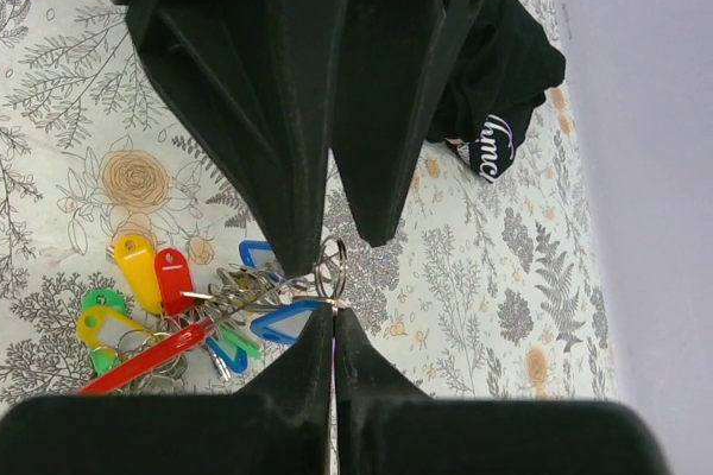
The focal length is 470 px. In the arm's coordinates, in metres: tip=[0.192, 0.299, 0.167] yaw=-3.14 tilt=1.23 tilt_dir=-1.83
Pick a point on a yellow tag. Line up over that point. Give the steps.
Yellow tag: pixel (133, 251)
Going straight down, the gripper lands at: (179, 349)
Error right in the image: about -0.033 m
Error up in the image: about 0.054 m
Image right, in the arm's axes = (cos(yaw), sin(yaw)) = (cos(-3.14), sin(-3.14)) = (-1.000, -0.002)
Image up, in the arm's axes = (-sin(yaw), cos(yaw)) = (0.002, -1.000)
Move = error right * image right + error up * image up = -0.033 * (-1.000, -0.002) + 0.054 * (0.002, -1.000) = (0.033, -0.054) m
New position = tip + move = (0.192, 0.299) + (0.033, -0.054) = (0.225, 0.245) m
Distance to move = sqrt(0.033^2 + (-0.054)^2) = 0.063 m
Lined up already (within 0.02 m)? 0.063 >= 0.02, so no
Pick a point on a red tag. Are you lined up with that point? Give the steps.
Red tag: pixel (172, 272)
Going straight down, the gripper lands at: (179, 349)
Error right in the image: about -0.010 m
Error up in the image: about 0.044 m
Image right, in the arm's axes = (cos(yaw), sin(yaw)) = (cos(-3.14), sin(-3.14)) = (-1.000, -0.002)
Image up, in the arm's axes = (-sin(yaw), cos(yaw)) = (0.002, -1.000)
Move = error right * image right + error up * image up = -0.010 * (-1.000, -0.002) + 0.044 * (0.002, -1.000) = (0.010, -0.044) m
New position = tip + move = (0.192, 0.299) + (0.010, -0.044) = (0.202, 0.255) m
Distance to move = sqrt(0.010^2 + (-0.044)^2) = 0.045 m
Lined up (within 0.02 m)? 0.045 >= 0.02, so no
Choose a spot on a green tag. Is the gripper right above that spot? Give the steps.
Green tag: pixel (101, 296)
Going straight down, the gripper lands at: (179, 349)
Error right in the image: about -0.046 m
Error up in the image: about 0.026 m
Image right, in the arm's axes = (cos(yaw), sin(yaw)) = (cos(-3.14), sin(-3.14)) = (-1.000, -0.002)
Image up, in the arm's axes = (-sin(yaw), cos(yaw)) = (0.002, -1.000)
Move = error right * image right + error up * image up = -0.046 * (-1.000, -0.002) + 0.026 * (0.002, -1.000) = (0.046, -0.026) m
New position = tip + move = (0.192, 0.299) + (0.046, -0.026) = (0.238, 0.273) m
Distance to move = sqrt(0.046^2 + (-0.026)^2) = 0.053 m
Lined up (within 0.02 m)? 0.053 >= 0.02, so no
